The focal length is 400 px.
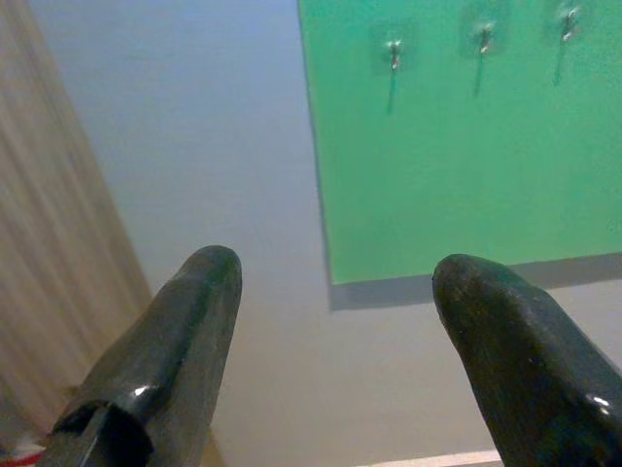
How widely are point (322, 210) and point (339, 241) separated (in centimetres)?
5.1

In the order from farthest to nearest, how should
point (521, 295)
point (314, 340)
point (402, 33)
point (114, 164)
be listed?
point (314, 340) > point (114, 164) > point (402, 33) > point (521, 295)

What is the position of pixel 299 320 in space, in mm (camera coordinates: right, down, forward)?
(-16, 129, 626)

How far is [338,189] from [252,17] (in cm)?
22.1

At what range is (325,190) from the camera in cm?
51.5

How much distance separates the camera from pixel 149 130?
486 millimetres

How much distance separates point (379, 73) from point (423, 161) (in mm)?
121

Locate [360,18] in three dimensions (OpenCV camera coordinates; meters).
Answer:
(0.053, -0.234, 0.418)

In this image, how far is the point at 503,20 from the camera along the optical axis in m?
0.42

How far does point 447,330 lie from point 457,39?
0.43 m

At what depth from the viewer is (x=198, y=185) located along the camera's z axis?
0.52 metres

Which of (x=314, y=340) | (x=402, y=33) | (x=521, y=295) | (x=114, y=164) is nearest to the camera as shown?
(x=521, y=295)

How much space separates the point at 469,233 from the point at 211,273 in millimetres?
515

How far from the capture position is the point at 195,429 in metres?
0.07

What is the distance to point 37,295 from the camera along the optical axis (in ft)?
2.54

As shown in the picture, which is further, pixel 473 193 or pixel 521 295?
pixel 473 193

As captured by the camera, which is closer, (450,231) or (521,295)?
(521,295)

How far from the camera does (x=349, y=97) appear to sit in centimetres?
45.7

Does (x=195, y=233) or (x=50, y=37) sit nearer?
(x=50, y=37)

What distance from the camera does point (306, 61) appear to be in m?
0.44

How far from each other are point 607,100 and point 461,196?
0.20m

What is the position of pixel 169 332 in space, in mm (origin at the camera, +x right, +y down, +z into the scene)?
(-23, 15, 65)

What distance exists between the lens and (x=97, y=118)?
0.48 metres
